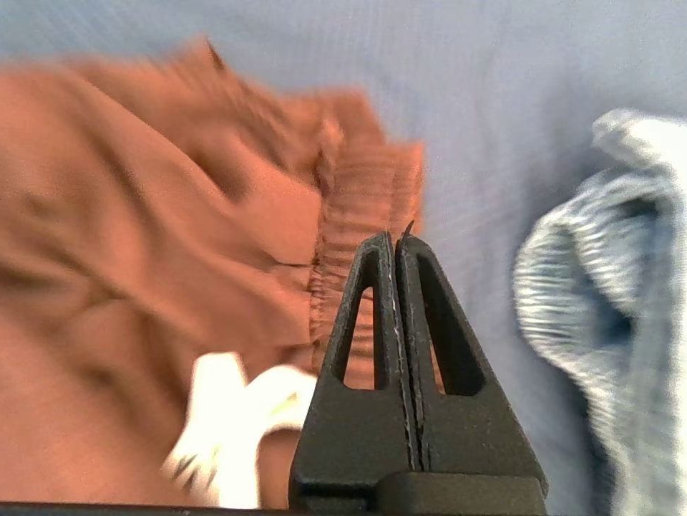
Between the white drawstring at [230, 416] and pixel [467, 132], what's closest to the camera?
The white drawstring at [230, 416].

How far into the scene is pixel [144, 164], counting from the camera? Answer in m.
0.150 metres.

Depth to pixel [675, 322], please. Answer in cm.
17.5 centimetres.

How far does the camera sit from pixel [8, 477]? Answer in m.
0.129 metres.

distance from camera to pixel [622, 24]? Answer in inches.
10.8 inches.

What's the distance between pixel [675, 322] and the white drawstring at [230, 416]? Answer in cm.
16.7 centimetres.

